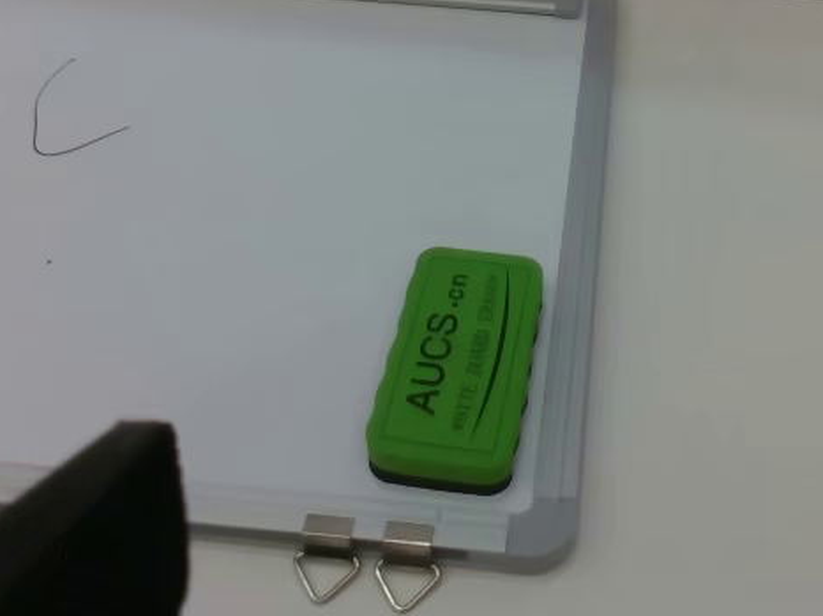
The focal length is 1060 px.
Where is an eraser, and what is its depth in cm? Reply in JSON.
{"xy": [458, 369], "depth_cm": 43.5}
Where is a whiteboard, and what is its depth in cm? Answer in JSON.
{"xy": [272, 228], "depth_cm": 51.9}
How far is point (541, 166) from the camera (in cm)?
55.2
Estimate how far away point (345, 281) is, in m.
0.496
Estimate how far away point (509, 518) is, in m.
0.409
